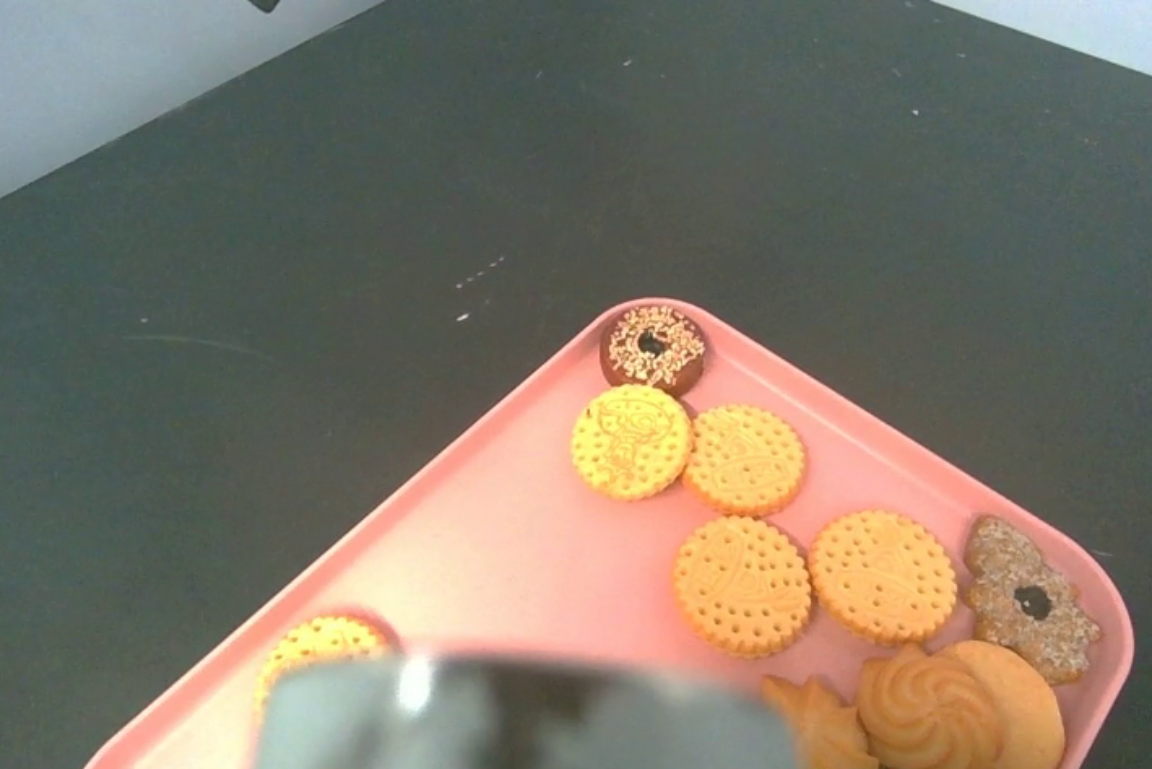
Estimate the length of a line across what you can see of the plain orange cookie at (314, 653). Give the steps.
True size ≈ 4.1 cm
Endpoints: (258, 681), (371, 626)
Size in pixels = sqrt((371 - 258)^2 + (681 - 626)^2) = 126 px
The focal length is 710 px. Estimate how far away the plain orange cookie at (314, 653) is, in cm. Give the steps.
Depth = focal length * true size / size in pixels = 710 * 4.1 / 126 = 23.1 cm
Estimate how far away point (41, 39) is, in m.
0.45
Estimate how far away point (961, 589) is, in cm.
24.4
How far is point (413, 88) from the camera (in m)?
0.45
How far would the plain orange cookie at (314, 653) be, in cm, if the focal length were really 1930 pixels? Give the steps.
Depth = focal length * true size / size in pixels = 1930 * 4.1 / 126 = 62.8 cm
